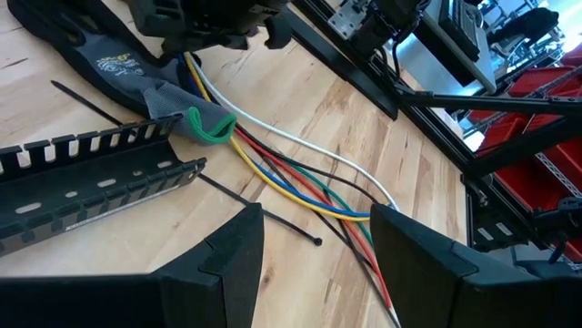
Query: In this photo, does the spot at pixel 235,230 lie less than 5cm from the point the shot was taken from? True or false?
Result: False
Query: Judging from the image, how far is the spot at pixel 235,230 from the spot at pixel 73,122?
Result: 24.2cm
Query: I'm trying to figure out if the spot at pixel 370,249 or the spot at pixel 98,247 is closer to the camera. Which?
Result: The spot at pixel 98,247
